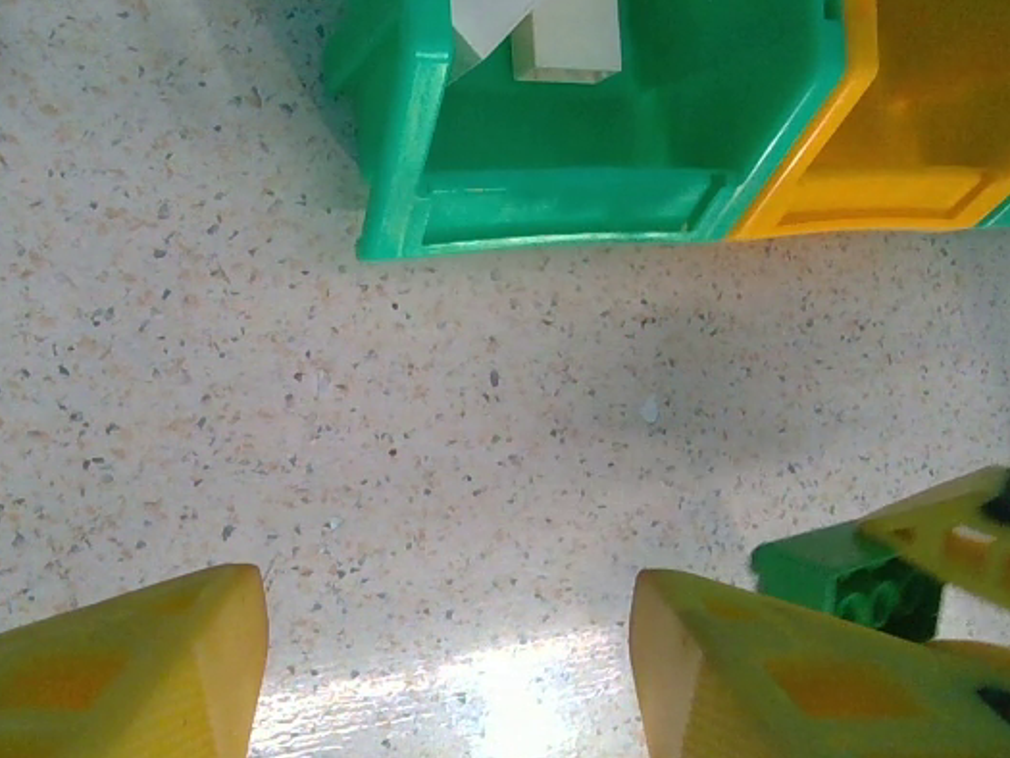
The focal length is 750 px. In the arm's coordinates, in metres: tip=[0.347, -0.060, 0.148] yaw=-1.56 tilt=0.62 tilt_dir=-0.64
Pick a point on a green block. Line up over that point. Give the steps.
Green block: pixel (828, 570)
Where the gripper would land: (264, 452)
Gap right in the picture ≈ 0.120 m
Gap up in the picture ≈ -0.022 m
Picture right, in the arm's axes = (cos(yaw), sin(yaw)) = (cos(-1.56), sin(-1.56)) = (0.011, -1.000)
Picture up, in the arm's axes = (-sin(yaw), cos(yaw)) = (1.000, 0.011)
Move = gap right × picture right + gap up × picture up = 0.120 × (0.011, -1.000) + (-0.022) × (1.000, 0.011) = (-0.021, -0.120) m
Target = tip + move = (0.347, -0.060) + (-0.021, -0.120) = (0.326, -0.180) m
Length of the move = √((-0.021)² + (-0.120)²) = 0.122 m
Already lined up (within 0.02 m)? 0.122 ≥ 0.02, so no
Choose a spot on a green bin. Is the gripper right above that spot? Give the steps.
Green bin: pixel (656, 152)
Where the gripper would land: (264, 452)
Gap right in the picture ≈ 0.126 m
Gap up in the picture ≈ 0.096 m
Picture right, in the arm's axes = (cos(yaw), sin(yaw)) = (cos(-1.56), sin(-1.56)) = (0.011, -1.000)
Picture up, in the arm's axes = (-sin(yaw), cos(yaw)) = (1.000, 0.011)
Move = gap right × picture right + gap up × picture up = 0.126 × (0.011, -1.000) + 0.096 × (1.000, 0.011) = (0.097, -0.125) m
Target = tip + move = (0.347, -0.060) + (0.097, -0.125) = (0.444, -0.185) m
Length of the move = √(0.097² + (-0.125)²) = 0.158 m
Lined up (within 0.02 m)? 0.158 ≥ 0.02, so no
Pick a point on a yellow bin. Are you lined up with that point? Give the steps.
Yellow bin: pixel (947, 133)
Where the gripper would land: (264, 452)
Gap right in the picture ≈ 0.249 m
Gap up in the picture ≈ 0.112 m
Picture right, in the arm's axes = (cos(yaw), sin(yaw)) = (cos(-1.56), sin(-1.56)) = (0.011, -1.000)
Picture up, in the arm's axes = (-sin(yaw), cos(yaw)) = (1.000, 0.011)
Move = gap right × picture right + gap up × picture up = 0.249 × (0.011, -1.000) + 0.112 × (1.000, 0.011) = (0.115, -0.248) m
Target = tip + move = (0.347, -0.060) + (0.115, -0.248) = (0.462, -0.308) m
Length of the move = √(0.115² + (-0.248)²) = 0.273 m
Lined up (within 0.02 m)? 0.273 ≥ 0.02, so no
